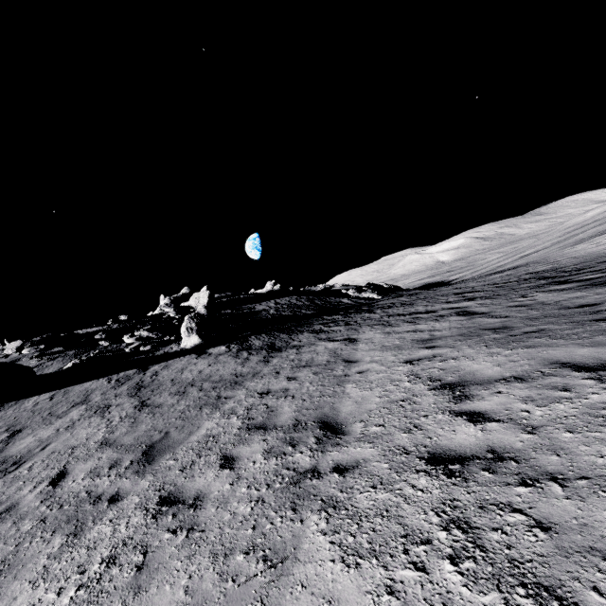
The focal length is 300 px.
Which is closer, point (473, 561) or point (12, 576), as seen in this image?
point (473, 561)

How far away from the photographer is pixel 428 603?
2164 mm

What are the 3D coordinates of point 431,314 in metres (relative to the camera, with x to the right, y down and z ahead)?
(5.72, 0.53, 13.51)

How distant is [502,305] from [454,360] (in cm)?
656

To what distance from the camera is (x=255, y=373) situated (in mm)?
11273

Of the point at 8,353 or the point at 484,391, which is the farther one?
the point at 8,353

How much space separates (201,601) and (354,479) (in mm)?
1978

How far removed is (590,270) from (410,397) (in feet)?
44.5

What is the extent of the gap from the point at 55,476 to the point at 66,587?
13.1 ft

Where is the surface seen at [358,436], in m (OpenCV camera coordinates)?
(0.89, 2.16, 4.88)

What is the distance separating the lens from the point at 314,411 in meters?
6.45

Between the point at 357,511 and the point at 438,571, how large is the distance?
1.06m

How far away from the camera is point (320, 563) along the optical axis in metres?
2.82

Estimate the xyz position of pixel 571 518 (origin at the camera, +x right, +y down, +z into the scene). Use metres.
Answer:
(2.10, 1.69, 2.37)

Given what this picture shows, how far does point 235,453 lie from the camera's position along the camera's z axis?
5.63 meters

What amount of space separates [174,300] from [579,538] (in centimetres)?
3678

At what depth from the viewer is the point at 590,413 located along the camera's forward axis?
11.6 ft

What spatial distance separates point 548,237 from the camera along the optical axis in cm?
7125

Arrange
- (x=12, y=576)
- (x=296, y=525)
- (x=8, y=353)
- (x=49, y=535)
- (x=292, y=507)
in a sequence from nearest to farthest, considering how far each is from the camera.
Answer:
(x=296, y=525) < (x=292, y=507) < (x=12, y=576) < (x=49, y=535) < (x=8, y=353)

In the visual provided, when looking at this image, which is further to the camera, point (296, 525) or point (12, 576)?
point (12, 576)

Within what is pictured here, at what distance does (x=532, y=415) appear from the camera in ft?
12.7

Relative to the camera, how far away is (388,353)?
8.94m

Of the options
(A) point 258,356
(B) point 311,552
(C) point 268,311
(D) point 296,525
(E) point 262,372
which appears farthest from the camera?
(C) point 268,311
